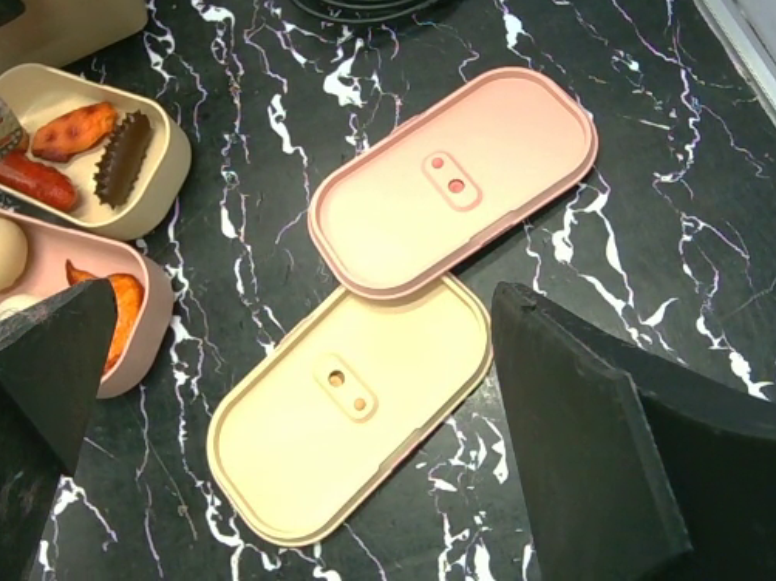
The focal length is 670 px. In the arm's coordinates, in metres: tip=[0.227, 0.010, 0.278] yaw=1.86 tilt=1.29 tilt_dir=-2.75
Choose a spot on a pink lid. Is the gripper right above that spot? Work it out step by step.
Pink lid: at (492, 152)
Spot straight below the gripper: (460, 420)
Offset right in the image ≈ 0.035 m
Offset up in the image ≈ 0.163 m
Image right, in the arm's axes = (cos(yaw), sin(yaw)) = (cos(1.86), sin(1.86)) = (-0.285, 0.958)
Image up, in the arm's axes = (-sin(yaw), cos(yaw)) = (-0.958, -0.285)
Move = offset right × image right + offset up × image up = 0.035 × (-0.285, 0.958) + 0.163 × (-0.958, -0.285) = (-0.166, -0.013) m
New position = tip + move = (0.227, 0.010) + (-0.166, -0.013) = (0.061, -0.003) m
Length of the move = √((-0.166)² + (-0.013)²) = 0.167 m
Lined up (within 0.02 m)? 0.167 ≥ 0.02, so no
